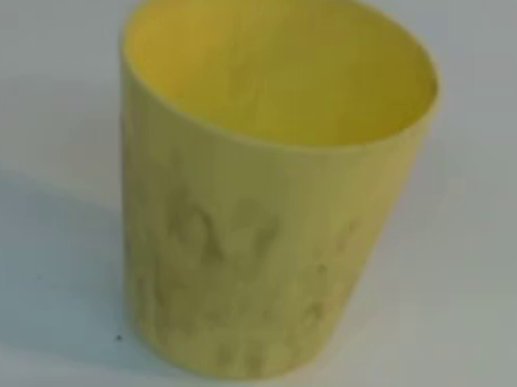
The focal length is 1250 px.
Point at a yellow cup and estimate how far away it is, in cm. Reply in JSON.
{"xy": [265, 172], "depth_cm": 27.2}
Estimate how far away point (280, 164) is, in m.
0.270
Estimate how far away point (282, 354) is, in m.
0.333
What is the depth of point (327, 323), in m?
0.335
